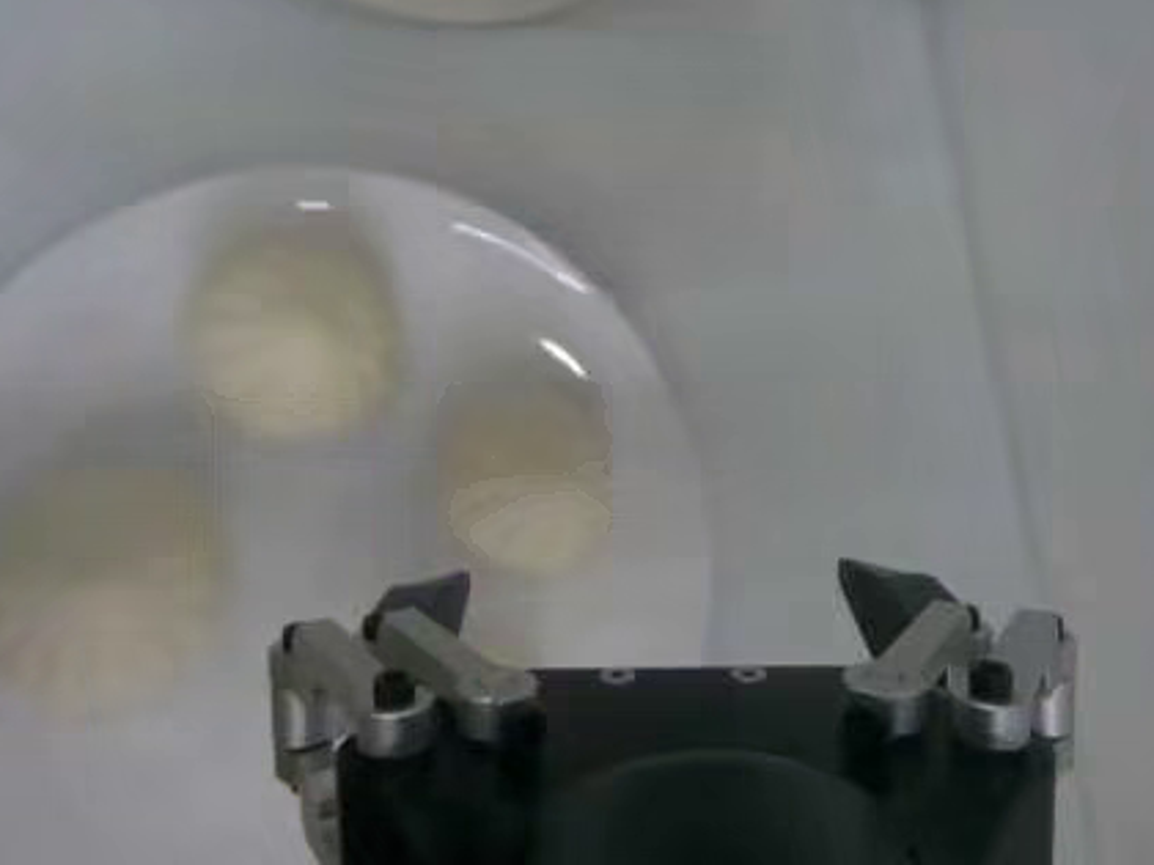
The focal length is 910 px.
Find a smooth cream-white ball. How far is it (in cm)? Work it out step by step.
Pixel: (97, 575)
Opposite edges: (8, 509), (193, 657)
Size in pixels = sqrt((193 - 8)^2 + (657 - 509)^2) = 237 px
Real size: about 8.0 cm
Distance = focal length * real size / size in pixels = 910 * 8.0 / 237 = 30.7 cm
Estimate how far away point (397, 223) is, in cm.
37.6
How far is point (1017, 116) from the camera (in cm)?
53.5
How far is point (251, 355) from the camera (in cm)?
33.7
